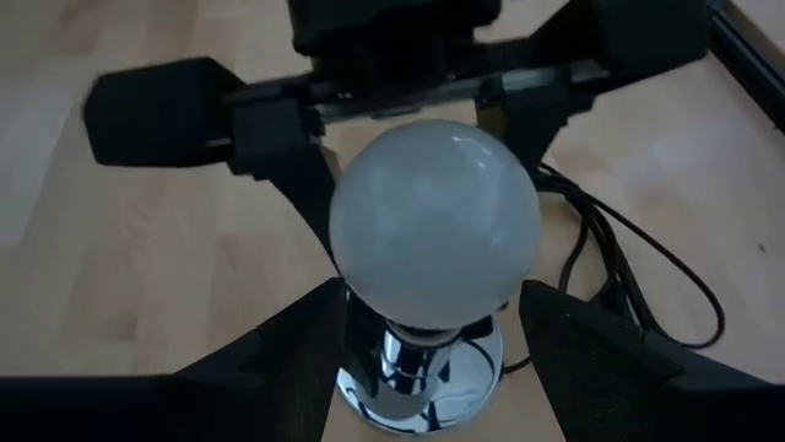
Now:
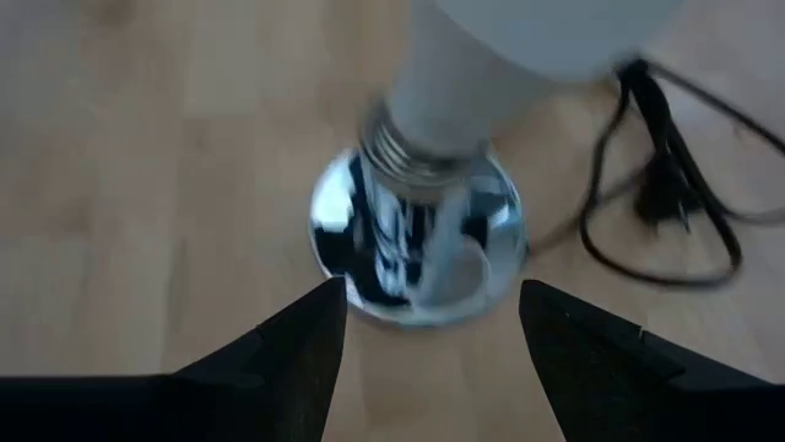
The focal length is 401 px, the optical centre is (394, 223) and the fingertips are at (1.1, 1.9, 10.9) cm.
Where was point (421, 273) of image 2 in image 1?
[414, 387]
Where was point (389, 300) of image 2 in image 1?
[388, 410]
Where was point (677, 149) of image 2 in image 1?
[624, 276]
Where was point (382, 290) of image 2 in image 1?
[383, 403]
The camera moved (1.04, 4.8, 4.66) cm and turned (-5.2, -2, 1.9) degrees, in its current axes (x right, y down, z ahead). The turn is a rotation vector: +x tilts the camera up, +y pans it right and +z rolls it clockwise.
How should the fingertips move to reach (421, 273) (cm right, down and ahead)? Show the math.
In image 1: (414, 387)
Lens distortion: small
With the camera's turn undone = (414, 387) rotated by (5.2, 2, -1.9) degrees = (432, 345)
Parallax in y = 345 - 273 = 72 px
Pixels from centre = 345 - 223 = 122 px
Depth = (focal length * move down - pixels from centre * move ahead) / parallax = (401 * 4.8 - 122 * 4.66) / 72 = (1924.8 - 568.52) / 72 = 1356.28 / 72 = 18.8 cm
Right of the camera = (x - centre x) * depth / focal length = (421 - 394) * 18.8 / 401 = 1.3 cm
Down from the camera = (y - centre y) * depth / focal length = (273 - 223) * 18.8 / 401 = 2.3 cm
Offset = (right, down, depth) - fingertips = (1.3, 2.3, 18.8) - (1.1, 1.9, 10.9) = (0.2, 0.4, 7.9) cm
Is that point where the fingertips would close? no
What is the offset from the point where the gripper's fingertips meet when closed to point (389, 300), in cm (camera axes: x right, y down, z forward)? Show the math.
In image 1: (388, 410)
Lens distortion: small
With the camera's turn undone = (388, 410) rotated by (5.2, 2, -1.9) degrees = (407, 367)
Parallax in y = 367 - 300 = 67 px
Pixels from centre = 367 - 223 = 144 px
Depth = (focal length * move down - pixels from centre * move ahead) / parallax = (401 * 4.8 - 144 * 4.66) / 67 = (1924.8 - 671.04) / 67 = 1253.76 / 67 = 18.7 cm
Right of the camera = (x - centre x) * depth / focal length = (389 - 394) * 18.7 / 401 = -0.2 cm
Down from the camera = (y - centre y) * depth / focal length = (300 - 223) * 18.7 / 401 = 3.6 cm
Offset = (right, down, depth) - fingertips = (-0.2, 3.6, 18.7) - (1.1, 1.9, 10.9) = (-1.3, 1.7, 7.8) cm
Is that point where the fingertips would close? no
